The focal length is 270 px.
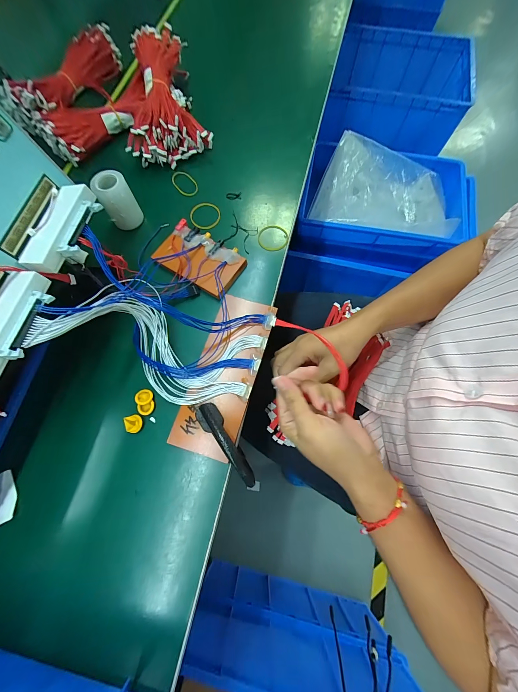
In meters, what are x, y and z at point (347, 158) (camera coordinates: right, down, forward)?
(0.231, -0.490, 0.708)

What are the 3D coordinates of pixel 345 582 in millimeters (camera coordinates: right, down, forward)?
(278, 755, 867)

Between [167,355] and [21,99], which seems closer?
[167,355]

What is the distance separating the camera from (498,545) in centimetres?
19.0

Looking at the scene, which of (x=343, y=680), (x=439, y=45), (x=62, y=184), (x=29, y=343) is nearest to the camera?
(x=29, y=343)

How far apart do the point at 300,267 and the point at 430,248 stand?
335 millimetres

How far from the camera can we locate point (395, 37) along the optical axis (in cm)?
101.0

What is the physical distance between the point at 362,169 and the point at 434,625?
88.3 cm

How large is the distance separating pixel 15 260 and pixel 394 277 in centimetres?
76.5

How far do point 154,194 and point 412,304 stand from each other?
441mm

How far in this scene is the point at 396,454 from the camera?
35.8 cm

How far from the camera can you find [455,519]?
8.79 inches

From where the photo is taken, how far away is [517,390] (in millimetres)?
211

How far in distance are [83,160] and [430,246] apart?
0.781 m

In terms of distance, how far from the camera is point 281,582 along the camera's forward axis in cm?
83.5

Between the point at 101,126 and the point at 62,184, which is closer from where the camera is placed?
the point at 62,184

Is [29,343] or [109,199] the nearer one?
[29,343]

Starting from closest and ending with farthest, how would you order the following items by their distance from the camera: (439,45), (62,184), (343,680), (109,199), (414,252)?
(62,184) < (109,199) < (343,680) < (414,252) < (439,45)

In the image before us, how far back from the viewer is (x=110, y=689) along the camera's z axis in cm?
23.7

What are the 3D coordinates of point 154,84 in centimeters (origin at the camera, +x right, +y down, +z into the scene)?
(-17.5, -43.4, 45.1)

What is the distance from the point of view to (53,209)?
0.278m

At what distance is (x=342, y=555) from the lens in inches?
35.90

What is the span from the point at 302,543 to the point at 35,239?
3.533 ft
